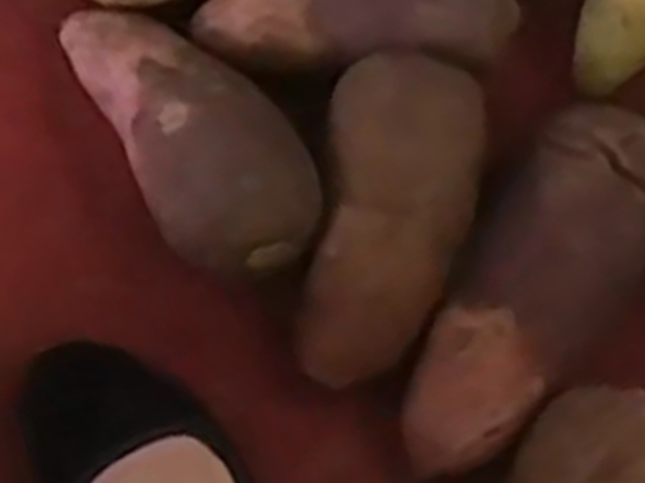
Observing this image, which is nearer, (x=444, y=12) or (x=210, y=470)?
(x=210, y=470)

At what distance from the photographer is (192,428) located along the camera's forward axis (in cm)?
66.9

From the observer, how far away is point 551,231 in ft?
2.24

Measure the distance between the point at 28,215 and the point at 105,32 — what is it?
0.11 metres

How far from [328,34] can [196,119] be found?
9.6 centimetres

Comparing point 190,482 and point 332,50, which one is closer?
point 190,482

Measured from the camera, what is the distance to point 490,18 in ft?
2.36

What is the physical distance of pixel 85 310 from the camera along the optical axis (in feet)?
2.35

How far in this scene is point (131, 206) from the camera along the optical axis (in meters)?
0.73

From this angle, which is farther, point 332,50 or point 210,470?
point 332,50

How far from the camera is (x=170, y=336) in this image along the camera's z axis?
28.00 inches

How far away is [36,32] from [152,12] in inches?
2.57

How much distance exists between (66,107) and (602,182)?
0.947 ft

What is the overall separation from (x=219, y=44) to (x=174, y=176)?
0.10 metres

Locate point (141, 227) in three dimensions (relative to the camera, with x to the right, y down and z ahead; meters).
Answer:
(-0.097, -0.007, 0.723)

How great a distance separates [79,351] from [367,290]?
0.15 meters

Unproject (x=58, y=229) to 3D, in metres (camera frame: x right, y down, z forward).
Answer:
(-0.142, -0.006, 0.725)

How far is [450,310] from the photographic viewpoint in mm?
680

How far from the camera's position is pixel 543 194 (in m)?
0.68

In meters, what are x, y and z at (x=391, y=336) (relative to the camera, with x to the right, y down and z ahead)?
(0.034, 0.046, 0.666)

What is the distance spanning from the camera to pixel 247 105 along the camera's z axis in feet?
2.20
